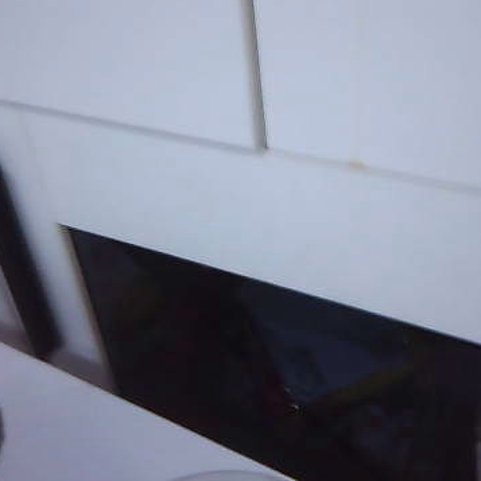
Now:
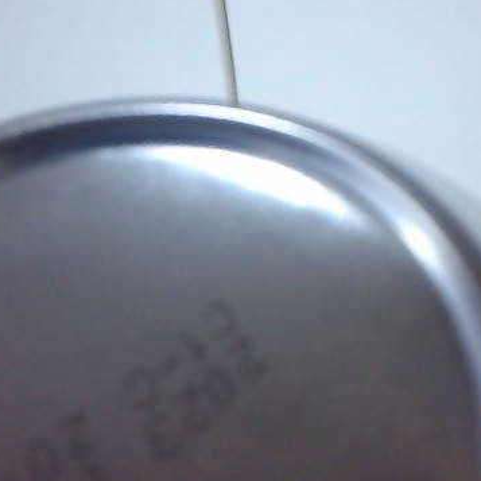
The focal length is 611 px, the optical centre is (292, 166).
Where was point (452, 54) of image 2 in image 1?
out of view
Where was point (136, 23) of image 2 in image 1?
out of view
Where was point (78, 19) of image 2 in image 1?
out of view
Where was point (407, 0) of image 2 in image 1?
out of view
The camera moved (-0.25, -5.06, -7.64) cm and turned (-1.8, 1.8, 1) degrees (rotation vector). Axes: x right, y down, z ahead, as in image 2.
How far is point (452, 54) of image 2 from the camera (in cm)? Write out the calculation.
In image 1: out of view, so can't triangulate
Depth ≈ 21.6 cm
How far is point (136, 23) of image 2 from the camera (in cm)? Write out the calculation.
In image 1: out of view, so can't triangulate
Depth ≈ 26.3 cm
